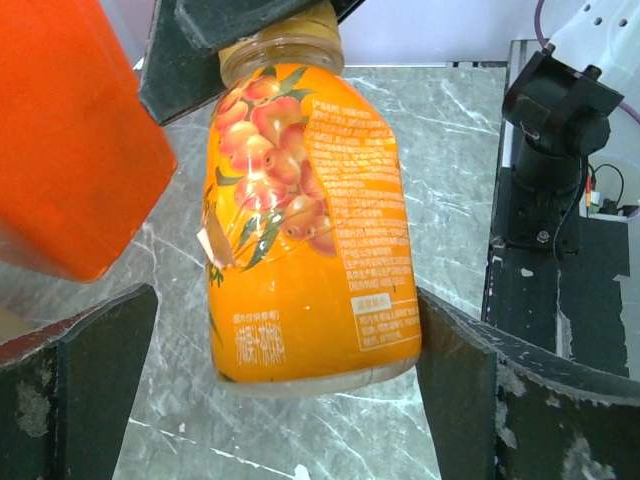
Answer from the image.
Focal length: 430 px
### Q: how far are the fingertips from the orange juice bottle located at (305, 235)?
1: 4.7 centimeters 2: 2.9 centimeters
1: 4.7 centimeters

